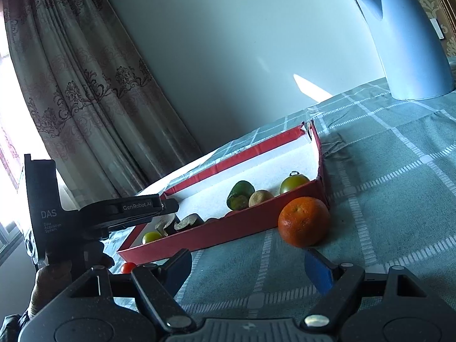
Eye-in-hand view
quick one: does the light blue kettle near <417, 68> move right or left to get to the red box near <295, 148>?
(a) right
(b) left
(b) left

Tell me whether the orange near <304, 220> needs to go down or up in the image to reach the red box near <295, 148>.
(a) up
(b) down
(a) up

Based on the image, is the orange near <304, 220> less than 1.9 cm across?
(a) No
(b) Yes
(a) No

Getting the light blue kettle near <417, 68> to the orange near <304, 220> means moving it which way on screen, right or left?
(a) left
(b) right
(a) left

Toward the orange near <304, 220> in the image: is the light blue kettle near <417, 68> moved up or down?
(a) down
(b) up
(a) down

To reach the light blue kettle near <417, 68>, which is stationary, would the orange near <304, 220> move closer to the camera or farther from the camera?
(a) closer
(b) farther
(b) farther

